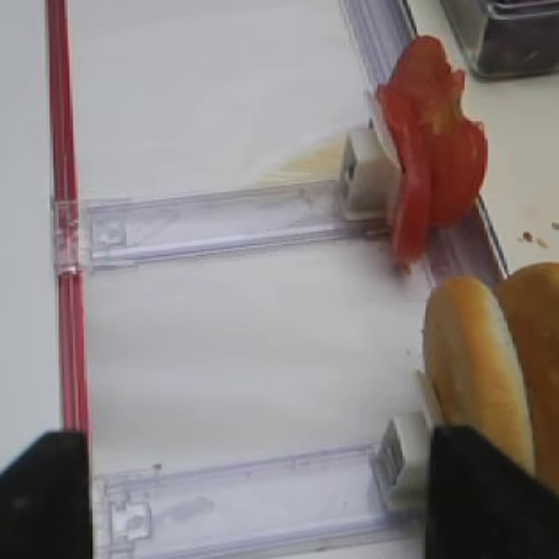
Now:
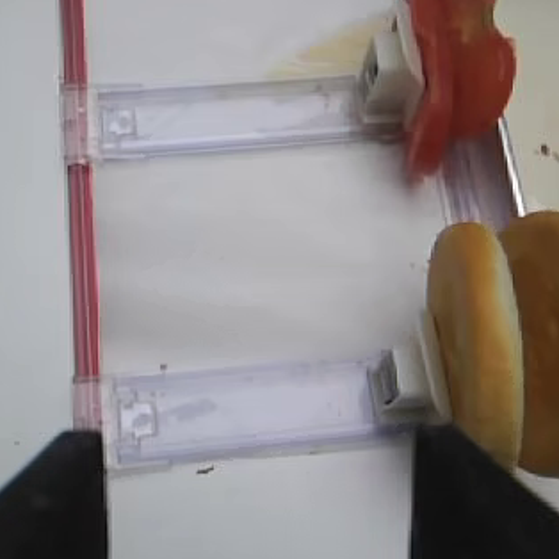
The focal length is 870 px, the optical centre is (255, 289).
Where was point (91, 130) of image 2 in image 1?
[81, 242]
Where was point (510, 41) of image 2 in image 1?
[479, 125]
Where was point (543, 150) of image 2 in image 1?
[526, 237]
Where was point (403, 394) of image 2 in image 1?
[409, 463]
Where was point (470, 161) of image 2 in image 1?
[454, 248]
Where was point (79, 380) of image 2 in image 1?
hidden
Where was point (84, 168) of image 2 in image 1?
[74, 277]
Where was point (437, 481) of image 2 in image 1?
on the gripper
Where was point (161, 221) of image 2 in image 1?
[151, 322]
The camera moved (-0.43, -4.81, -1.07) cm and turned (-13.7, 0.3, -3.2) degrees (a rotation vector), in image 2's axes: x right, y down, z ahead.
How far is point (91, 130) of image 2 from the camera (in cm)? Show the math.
In image 1: (81, 242)
Lens distortion: small
With the camera's turn undone = (81, 242) rotated by (13.7, -0.3, 3.2) degrees = (77, 16)
Disparity in y = 16 − 130 = -114 px
Pixels from centre = 16 − 289 = -273 px
Depth = (focal length × move down − pixels from centre × move ahead) ÷ disparity = (870 × (-4.81) − (-273) × (-1.07)) ÷ (-114) = (-4184.7 − 292.11) ÷ (-114) = -4476.81 ÷ (-114) = 39.3 cm
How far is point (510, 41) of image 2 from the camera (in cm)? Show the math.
In image 1: (479, 125)
Lens distortion: small
With the camera's turn undone = (479, 125) rotated by (13.7, -0.3, 3.2) degrees = (507, -90)
Disparity in y = -90 − 41 = -131 px
Pixels from centre = -90 − 289 = -379 px
Depth = (focal length × move down − pixels from centre × move ahead) ÷ disparity = (870 × (-4.81) − (-379) × (-1.07)) ÷ (-131) = (-4184.7 − 405.53) ÷ (-131) = -4590.23 ÷ (-131) = 35.0 cm
